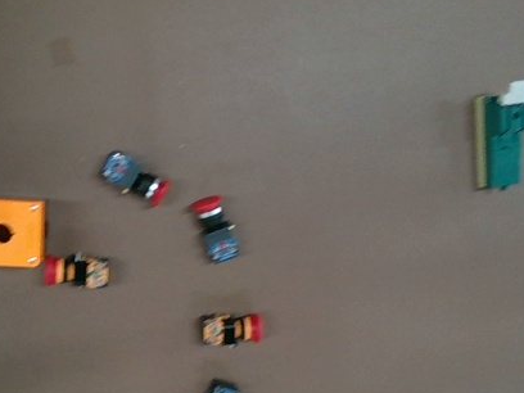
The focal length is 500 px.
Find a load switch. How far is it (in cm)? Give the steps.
Position in the image: (504, 143)
Edge pixels: (502, 93), (502, 189)
Apparent size = 189 - 93 = 96 px
True size ≈ 12.3 cm
Distance from the camera = focal length * true size / apparent size = 500 * 12.3 / 96 = 64.1 cm
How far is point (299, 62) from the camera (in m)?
0.615
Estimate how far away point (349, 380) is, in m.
0.691
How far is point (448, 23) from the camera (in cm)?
63.4
